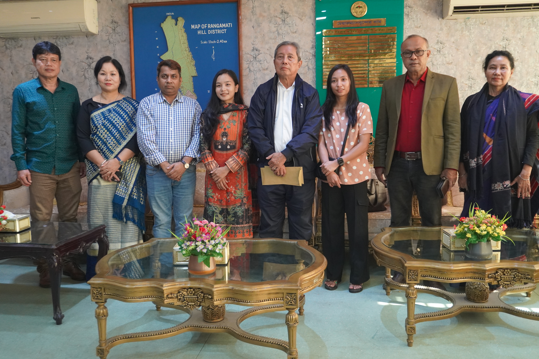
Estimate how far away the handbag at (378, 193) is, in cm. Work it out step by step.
Edge pixels: (376, 179), (377, 211)
Actual span ≈ 26.1 cm
Span in the image = √((377 − 376)² + (211 − 179)²) = 32 px
Focal length ≈ 460 px
Distance = focal length × actual span ÷ span in the image = 460 × 26.1 ÷ 32 = 375.2 cm
